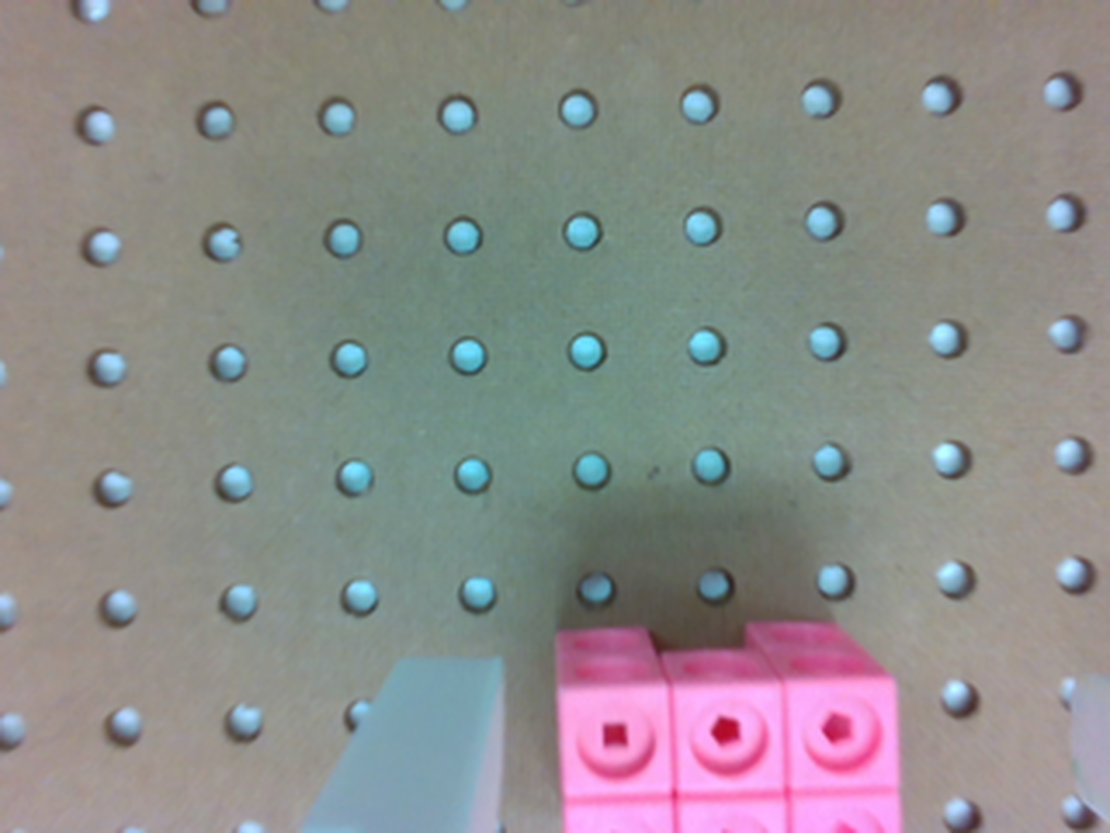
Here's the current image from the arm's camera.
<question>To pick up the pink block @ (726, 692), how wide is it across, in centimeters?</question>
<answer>1.8 centimeters.</answer>
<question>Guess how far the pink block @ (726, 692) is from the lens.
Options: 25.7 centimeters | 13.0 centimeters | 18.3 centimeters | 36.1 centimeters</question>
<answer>18.3 centimeters</answer>
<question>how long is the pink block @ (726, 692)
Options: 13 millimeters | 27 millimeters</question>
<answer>27 millimeters</answer>
